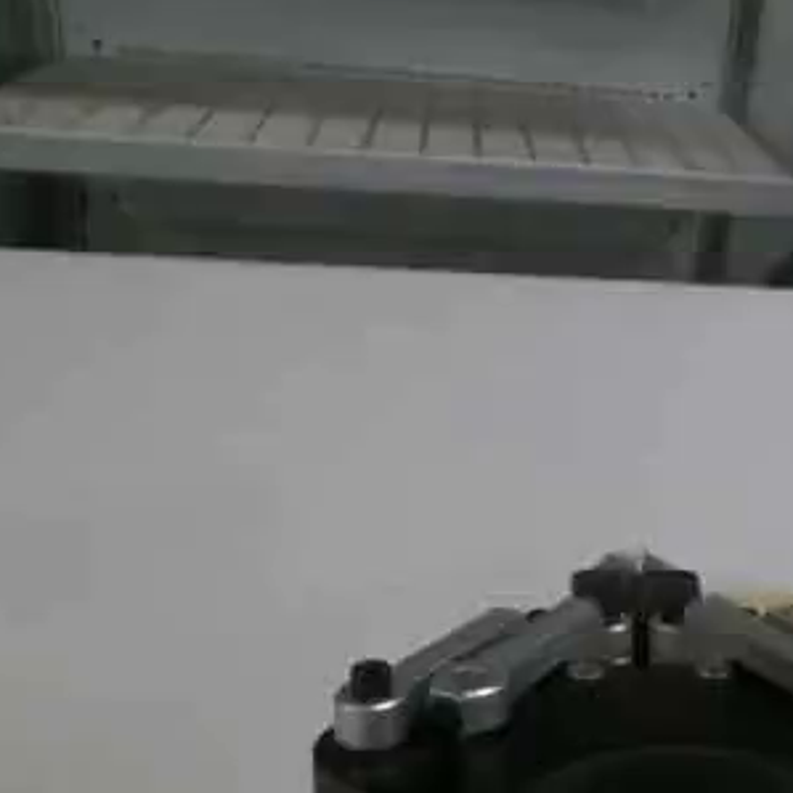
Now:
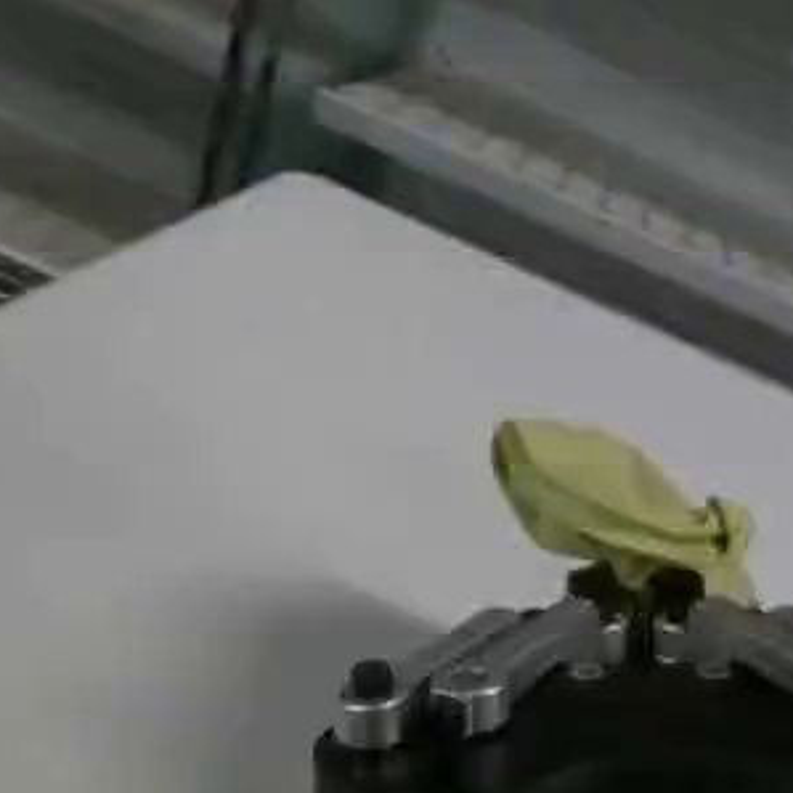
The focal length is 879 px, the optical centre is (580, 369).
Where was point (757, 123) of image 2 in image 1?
out of view
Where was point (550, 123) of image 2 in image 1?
[238, 68]
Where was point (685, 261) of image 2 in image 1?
[424, 167]
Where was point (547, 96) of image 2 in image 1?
[226, 40]
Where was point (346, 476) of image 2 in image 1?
out of view
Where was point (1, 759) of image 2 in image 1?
out of view
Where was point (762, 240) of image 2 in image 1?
[519, 112]
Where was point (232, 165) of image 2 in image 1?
out of view
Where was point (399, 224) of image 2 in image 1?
out of view
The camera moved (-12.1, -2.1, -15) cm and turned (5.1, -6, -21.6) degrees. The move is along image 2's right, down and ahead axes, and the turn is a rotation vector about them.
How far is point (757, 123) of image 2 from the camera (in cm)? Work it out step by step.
In image 1: out of view, so can't triangulate
Depth ~ 134.8 cm
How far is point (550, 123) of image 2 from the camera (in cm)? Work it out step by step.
In image 1: (238, 68)
Lens distortion: small
Without the rotation = (238, 68) rotated by (-5.1, 6, 21.6) degrees = (458, 77)
Disparity in x = 458 - 550 = -92 px
Pixels from centre = 458 - 580 = -122 px
Depth = (focal length * move right - pixels from centre * move ahead) / disparity = (879 * (-12.1) - (-122) * (-15)) / (-92) = (-10635.9 - 1830) / (-92) = -12465.9 / (-92) = 135.5 cm
